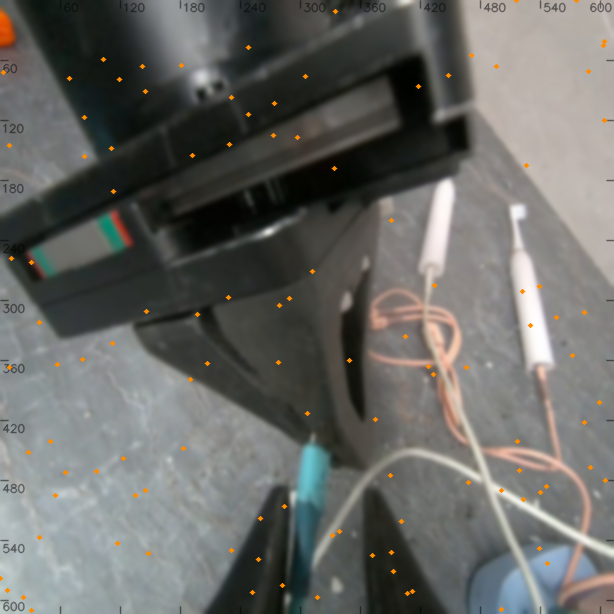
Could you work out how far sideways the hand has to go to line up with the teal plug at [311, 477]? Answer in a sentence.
To be in line with the teal plug at [311, 477], the fingertips should slide 0.6 cm to the left.
